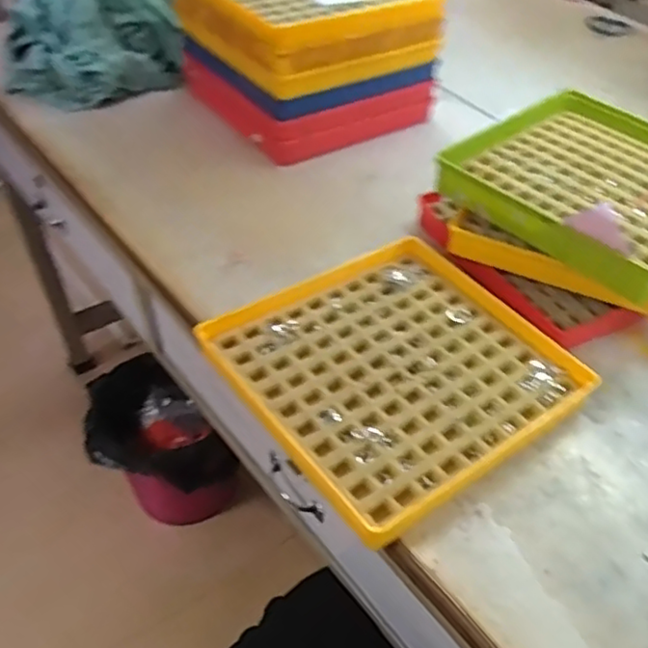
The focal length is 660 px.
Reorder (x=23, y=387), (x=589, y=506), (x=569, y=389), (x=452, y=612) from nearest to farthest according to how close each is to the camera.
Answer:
(x=452, y=612) → (x=589, y=506) → (x=569, y=389) → (x=23, y=387)

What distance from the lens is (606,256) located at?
2.039 feet

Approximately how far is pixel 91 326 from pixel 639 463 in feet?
4.400

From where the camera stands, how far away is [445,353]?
626 mm

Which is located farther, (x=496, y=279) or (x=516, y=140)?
(x=516, y=140)

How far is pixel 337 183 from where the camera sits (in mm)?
865

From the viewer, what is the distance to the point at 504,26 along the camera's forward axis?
123.6cm

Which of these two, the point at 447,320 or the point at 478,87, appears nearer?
the point at 447,320

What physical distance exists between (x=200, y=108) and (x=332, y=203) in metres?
0.292

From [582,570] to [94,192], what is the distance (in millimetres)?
691

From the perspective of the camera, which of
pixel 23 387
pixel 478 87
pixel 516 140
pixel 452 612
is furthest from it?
pixel 23 387

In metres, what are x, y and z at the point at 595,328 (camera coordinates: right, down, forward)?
(0.285, 0.005, 0.662)

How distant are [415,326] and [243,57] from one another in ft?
1.553

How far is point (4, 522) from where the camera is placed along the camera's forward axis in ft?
4.153

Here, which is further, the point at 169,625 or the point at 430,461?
the point at 169,625

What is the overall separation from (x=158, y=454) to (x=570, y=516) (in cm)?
78.5

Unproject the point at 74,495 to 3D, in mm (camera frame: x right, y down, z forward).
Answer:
(-467, 331, 1287)

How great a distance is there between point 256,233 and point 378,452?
35.5cm

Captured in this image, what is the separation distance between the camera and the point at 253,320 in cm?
65.0

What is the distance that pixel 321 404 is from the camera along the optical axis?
0.578 meters

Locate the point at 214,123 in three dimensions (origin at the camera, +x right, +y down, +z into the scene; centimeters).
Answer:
(-14.7, -27.5, 97.1)

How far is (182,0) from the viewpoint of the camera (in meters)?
0.903

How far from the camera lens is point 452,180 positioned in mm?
708
